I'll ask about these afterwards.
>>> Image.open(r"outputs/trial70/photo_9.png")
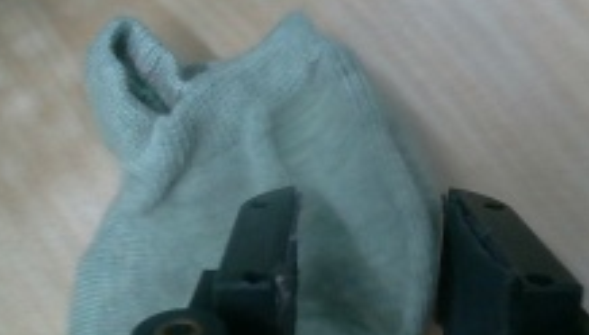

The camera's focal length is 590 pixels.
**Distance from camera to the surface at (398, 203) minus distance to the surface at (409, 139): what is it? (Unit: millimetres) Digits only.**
-25

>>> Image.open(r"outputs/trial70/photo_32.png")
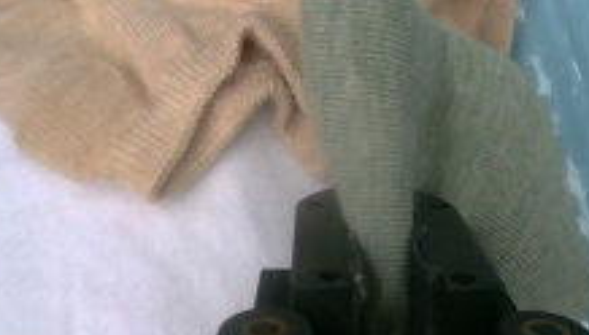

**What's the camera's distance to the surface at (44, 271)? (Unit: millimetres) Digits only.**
112

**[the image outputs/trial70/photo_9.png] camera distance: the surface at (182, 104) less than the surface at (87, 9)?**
yes

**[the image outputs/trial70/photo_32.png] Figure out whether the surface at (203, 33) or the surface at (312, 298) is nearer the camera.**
surface at (312, 298)

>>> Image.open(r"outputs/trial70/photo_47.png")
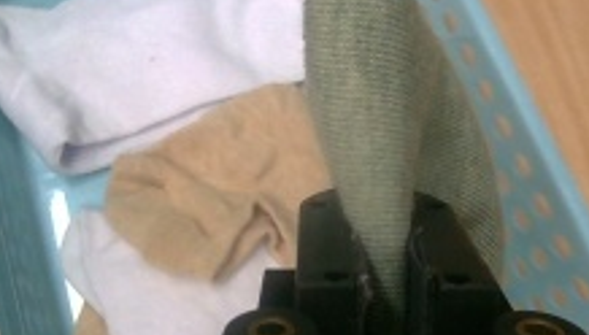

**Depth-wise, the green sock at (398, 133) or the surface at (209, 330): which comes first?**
green sock at (398, 133)

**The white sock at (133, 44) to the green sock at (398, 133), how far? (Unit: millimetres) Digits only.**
210

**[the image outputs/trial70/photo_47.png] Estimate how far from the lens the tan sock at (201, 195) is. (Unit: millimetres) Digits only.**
241

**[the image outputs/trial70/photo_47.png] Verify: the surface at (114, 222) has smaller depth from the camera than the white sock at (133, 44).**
yes

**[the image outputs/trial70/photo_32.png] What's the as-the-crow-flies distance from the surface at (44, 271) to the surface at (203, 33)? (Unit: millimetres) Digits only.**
55

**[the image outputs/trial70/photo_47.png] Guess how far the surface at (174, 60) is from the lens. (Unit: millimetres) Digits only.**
272

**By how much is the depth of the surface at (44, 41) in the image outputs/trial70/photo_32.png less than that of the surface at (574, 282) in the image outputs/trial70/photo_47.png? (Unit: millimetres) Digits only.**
65

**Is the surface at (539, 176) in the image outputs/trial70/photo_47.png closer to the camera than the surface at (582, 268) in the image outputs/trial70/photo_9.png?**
no

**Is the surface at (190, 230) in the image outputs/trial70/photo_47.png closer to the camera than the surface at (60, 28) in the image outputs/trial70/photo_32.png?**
no

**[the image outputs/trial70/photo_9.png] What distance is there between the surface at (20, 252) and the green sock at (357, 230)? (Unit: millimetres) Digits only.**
81

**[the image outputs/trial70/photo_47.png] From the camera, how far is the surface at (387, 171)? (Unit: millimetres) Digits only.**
91

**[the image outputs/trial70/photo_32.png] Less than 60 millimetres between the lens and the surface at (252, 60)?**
no

